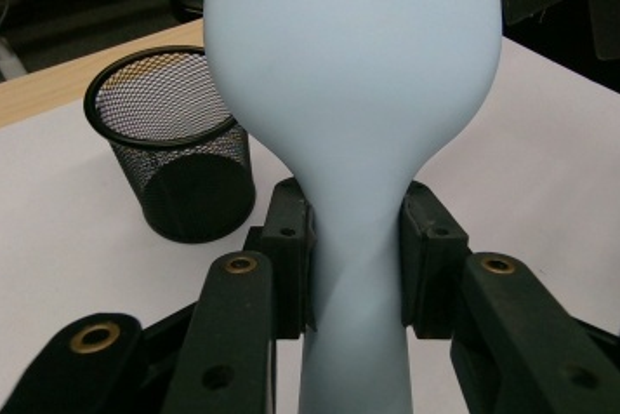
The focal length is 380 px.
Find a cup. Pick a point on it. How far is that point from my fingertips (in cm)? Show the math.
Where the fingertips would meet: at (358, 215), depth ≈ 11.2 cm
Cup: at (157, 112), depth ≈ 24.4 cm
Ahead = object depth - fingertip depth = 24.4 - 11.2 = 13.2 cm
Right of the fingertips ≈ -11.9 cm
Down from the fingertips ≈ -6.5 cm
Total distance = sqrt(ahead^2 + right^2 + down^2) = sqrt(13.2^2 + (-11.9)^2 + (-6.5)^2) = 18.9 cm
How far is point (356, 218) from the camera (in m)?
0.097
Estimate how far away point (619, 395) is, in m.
0.045
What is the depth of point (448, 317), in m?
0.088
